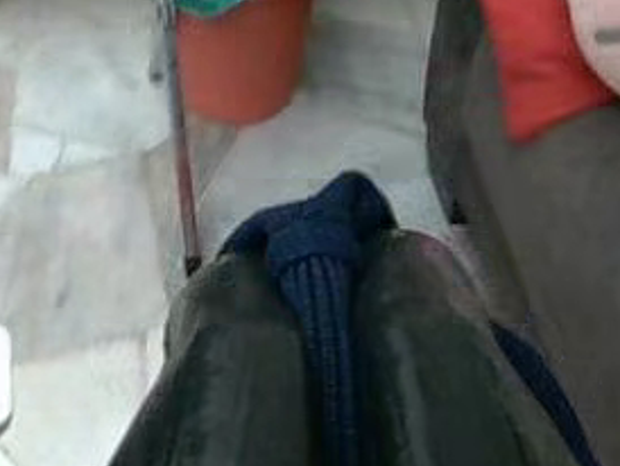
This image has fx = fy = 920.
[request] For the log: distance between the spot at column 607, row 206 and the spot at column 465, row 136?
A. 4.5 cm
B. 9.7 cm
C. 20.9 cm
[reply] C
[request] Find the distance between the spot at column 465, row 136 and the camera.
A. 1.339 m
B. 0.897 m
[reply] B
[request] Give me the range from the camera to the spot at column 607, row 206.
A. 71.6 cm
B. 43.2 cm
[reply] A
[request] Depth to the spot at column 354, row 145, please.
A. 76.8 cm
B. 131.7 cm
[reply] B
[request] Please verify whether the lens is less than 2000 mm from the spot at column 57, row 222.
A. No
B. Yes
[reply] B
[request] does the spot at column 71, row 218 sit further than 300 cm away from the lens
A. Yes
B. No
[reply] B
